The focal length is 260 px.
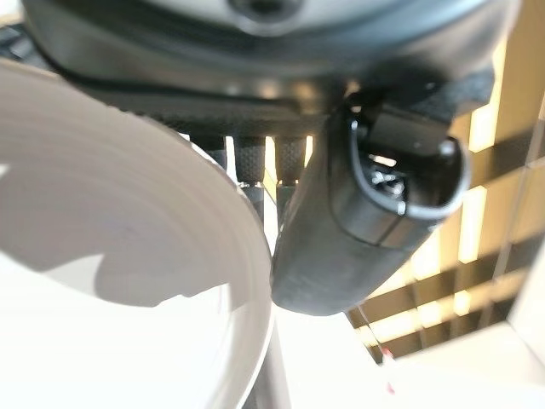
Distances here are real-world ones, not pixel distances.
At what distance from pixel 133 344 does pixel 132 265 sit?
0.04m

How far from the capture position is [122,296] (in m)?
0.13

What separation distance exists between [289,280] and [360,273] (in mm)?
25

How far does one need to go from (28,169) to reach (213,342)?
0.11 m

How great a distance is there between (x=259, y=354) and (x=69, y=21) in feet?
0.44

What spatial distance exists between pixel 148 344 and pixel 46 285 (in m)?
0.05

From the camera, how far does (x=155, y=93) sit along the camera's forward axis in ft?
0.18

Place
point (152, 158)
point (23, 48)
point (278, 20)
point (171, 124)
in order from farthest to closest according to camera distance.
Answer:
point (23, 48) > point (152, 158) > point (171, 124) > point (278, 20)

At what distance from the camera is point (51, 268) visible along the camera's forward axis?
118 mm

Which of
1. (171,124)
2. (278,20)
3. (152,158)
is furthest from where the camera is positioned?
(152,158)

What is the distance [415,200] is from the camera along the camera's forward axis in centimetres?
5.6

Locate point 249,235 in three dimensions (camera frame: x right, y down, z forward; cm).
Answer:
(-1.6, 0.9, 11.4)

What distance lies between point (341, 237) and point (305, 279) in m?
0.03

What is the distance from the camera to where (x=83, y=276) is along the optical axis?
122 millimetres

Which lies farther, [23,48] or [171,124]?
[23,48]

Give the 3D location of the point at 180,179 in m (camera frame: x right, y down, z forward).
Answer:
(-0.043, -0.015, 0.106)

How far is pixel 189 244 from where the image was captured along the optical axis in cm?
12.4

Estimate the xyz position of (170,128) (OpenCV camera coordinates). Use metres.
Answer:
(-0.037, -0.028, 0.084)

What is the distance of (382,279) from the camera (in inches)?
2.96

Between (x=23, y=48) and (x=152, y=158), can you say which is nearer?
(x=152, y=158)

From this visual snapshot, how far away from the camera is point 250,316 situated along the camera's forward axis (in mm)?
130

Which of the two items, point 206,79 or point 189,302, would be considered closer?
point 206,79

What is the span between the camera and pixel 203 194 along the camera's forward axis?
0.11 meters
